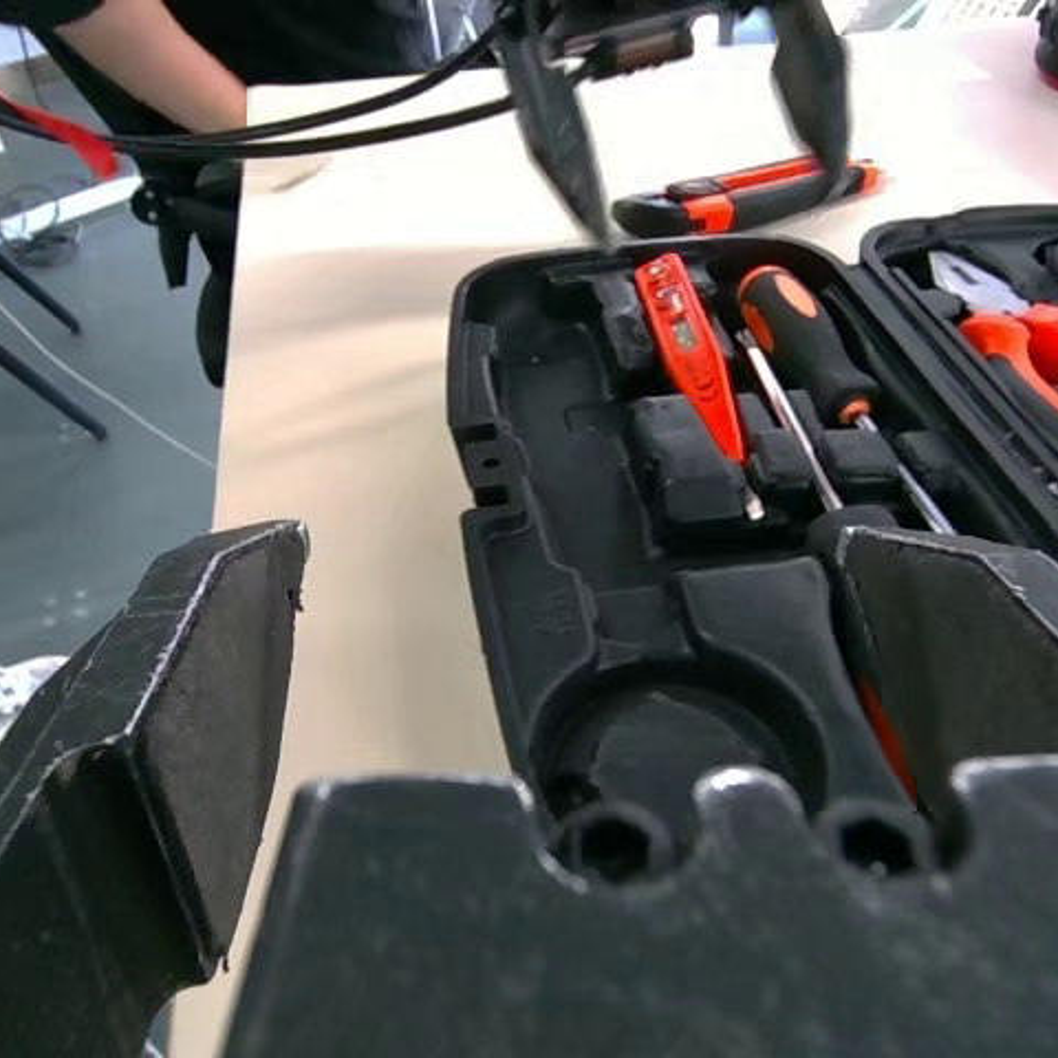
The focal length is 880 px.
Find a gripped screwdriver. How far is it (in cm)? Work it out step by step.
Pixel: (684, 331)
Opposite edges: (671, 374), (722, 354)
Span in pixels = √((722 - 671)² + (374 - 354)²) = 55 px
Actual span ≈ 1.7 cm
Distance = focal length · actual span / span in pixels = 880 · 1.7 / 55 = 27.2 cm
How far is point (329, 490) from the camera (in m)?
0.274
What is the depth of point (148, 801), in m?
0.059
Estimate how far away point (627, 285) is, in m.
0.312
